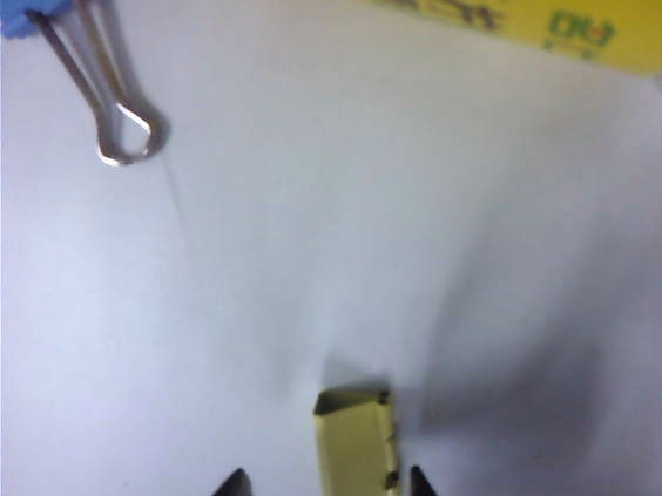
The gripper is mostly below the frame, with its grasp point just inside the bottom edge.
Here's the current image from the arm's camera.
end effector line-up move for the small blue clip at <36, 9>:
Left: 6.2 cm and up: 7.0 cm
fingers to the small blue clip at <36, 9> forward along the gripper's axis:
5.6 cm
